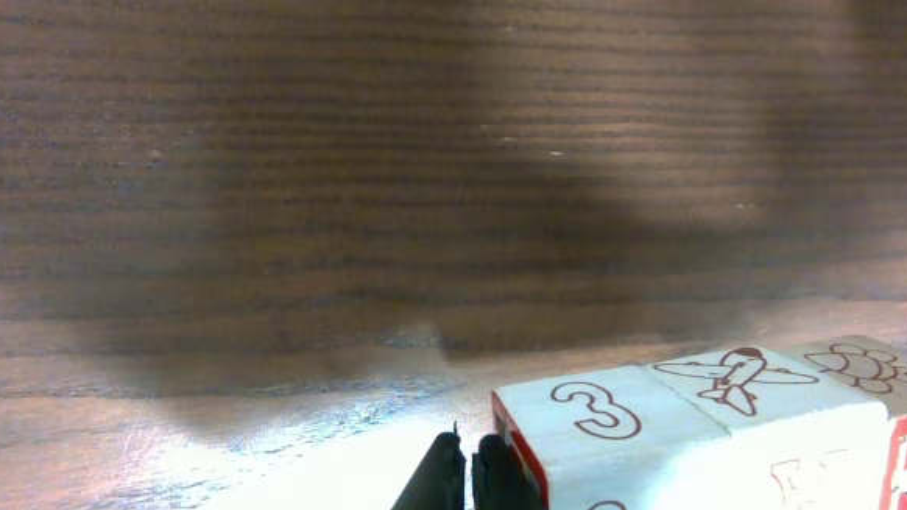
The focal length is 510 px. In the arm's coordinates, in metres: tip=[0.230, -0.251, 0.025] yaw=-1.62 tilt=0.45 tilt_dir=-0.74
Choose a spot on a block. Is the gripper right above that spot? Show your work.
Block: pixel (688, 467)
Where the gripper would land: (427, 399)
Gap right in the picture ~ 0.030 m
Gap up in the picture ~ 0.005 m, after correcting for the viewing angle (in raw pixels, the point is below the landing spot)
Picture right, in the arm's axes = (cos(yaw), sin(yaw)) = (cos(-1.62), sin(-1.62)) = (-0.049, -0.999)
Picture up, in the arm's axes = (-sin(yaw), cos(yaw)) = (0.999, -0.049)
Move = gap right * picture right + gap up * picture up = 0.030 * (-0.049, -0.999) + 0.005 * (0.999, -0.049) = (0.004, -0.030) m
Goal = tip + move = (0.230, -0.251) + (0.004, -0.030) = (0.234, -0.281) m
Length of the move = sqrt(0.004**2 + (-0.030)**2) = 0.030 m
Lined up (within 0.02 m)? 0.030 >= 0.02, so no
